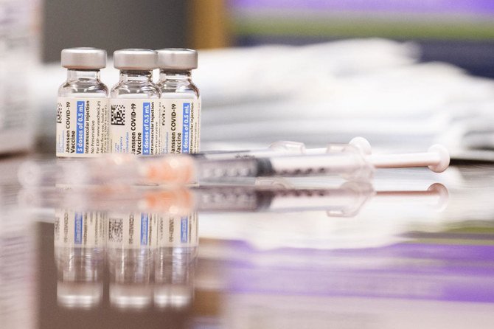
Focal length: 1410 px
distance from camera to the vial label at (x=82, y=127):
43.6 cm
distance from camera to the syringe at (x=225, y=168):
41.9 cm
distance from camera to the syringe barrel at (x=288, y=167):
42.5 cm
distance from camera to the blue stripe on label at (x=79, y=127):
43.6 cm
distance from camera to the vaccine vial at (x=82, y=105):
43.6 cm
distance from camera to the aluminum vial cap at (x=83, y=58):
43.3 cm
